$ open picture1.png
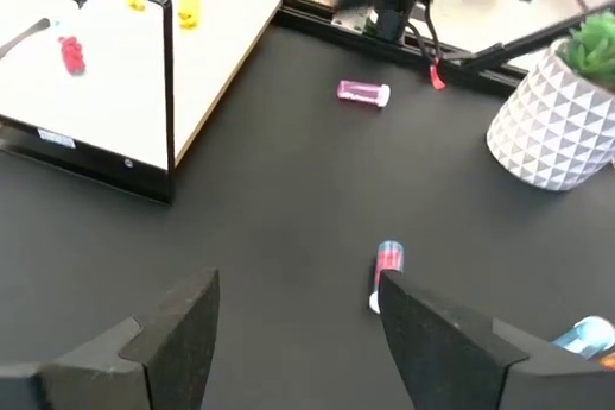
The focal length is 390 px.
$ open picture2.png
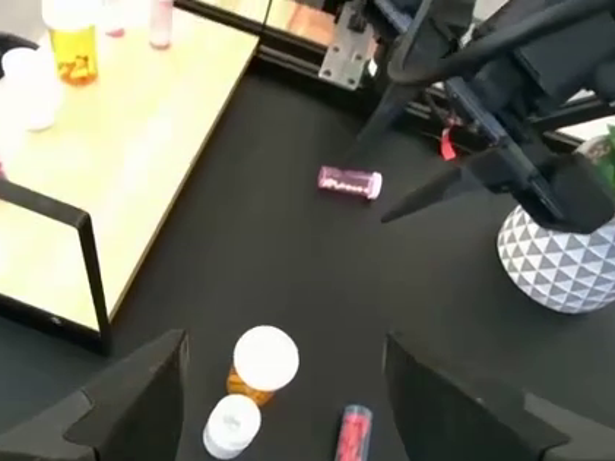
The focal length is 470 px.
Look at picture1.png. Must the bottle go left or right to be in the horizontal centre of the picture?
left
